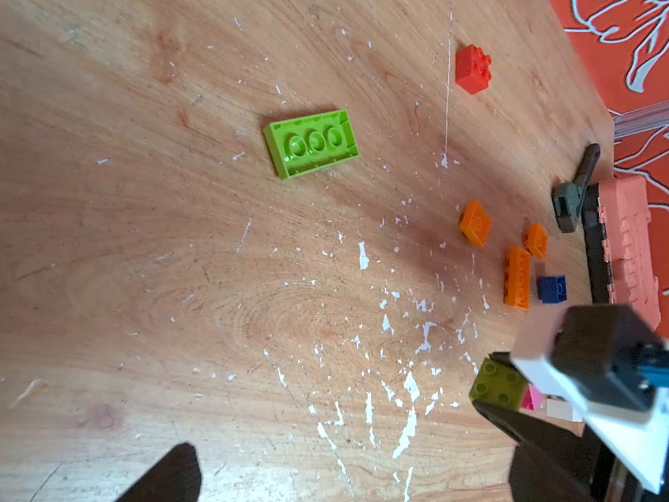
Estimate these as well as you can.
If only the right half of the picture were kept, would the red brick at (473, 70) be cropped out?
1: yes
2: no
2

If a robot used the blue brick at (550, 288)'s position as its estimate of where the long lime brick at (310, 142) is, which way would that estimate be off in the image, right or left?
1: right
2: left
1

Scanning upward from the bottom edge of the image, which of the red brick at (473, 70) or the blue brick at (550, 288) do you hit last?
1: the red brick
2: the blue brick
1

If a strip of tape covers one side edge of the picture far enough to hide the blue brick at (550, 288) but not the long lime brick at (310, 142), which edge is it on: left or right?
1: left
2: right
2

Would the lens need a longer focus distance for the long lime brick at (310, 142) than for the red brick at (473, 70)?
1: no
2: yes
1

